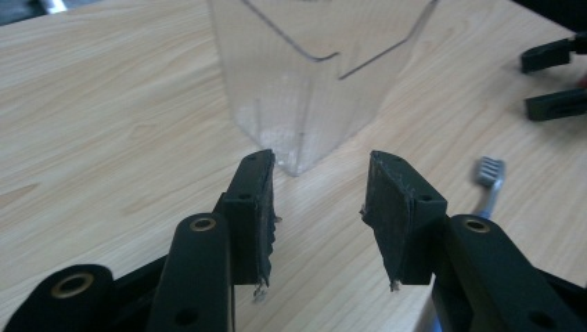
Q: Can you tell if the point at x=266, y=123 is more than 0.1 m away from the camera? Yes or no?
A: Yes
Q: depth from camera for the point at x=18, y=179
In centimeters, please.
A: Along the camera's viewing axis, the point at x=18, y=179 is 20 cm out.
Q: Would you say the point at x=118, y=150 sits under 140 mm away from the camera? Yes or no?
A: No
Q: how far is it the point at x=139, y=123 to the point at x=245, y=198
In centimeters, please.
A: The actual distance between the point at x=139, y=123 and the point at x=245, y=198 is close to 19 cm.
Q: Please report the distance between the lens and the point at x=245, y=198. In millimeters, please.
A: The distance between the lens and the point at x=245, y=198 is 77 mm.
